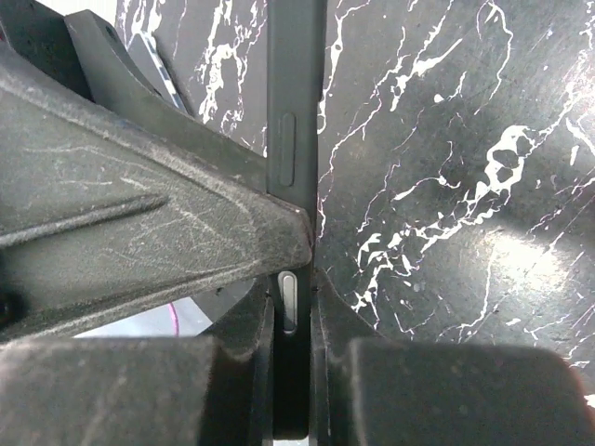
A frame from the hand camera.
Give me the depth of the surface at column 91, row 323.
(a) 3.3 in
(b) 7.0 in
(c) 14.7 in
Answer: a
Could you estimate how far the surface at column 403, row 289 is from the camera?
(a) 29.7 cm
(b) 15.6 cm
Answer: a
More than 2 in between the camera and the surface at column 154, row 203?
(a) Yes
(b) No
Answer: a
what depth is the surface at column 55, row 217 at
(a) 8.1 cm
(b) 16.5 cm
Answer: a
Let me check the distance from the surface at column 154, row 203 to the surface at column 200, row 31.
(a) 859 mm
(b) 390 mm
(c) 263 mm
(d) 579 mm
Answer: b
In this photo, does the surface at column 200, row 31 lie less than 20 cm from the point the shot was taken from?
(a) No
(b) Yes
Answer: a
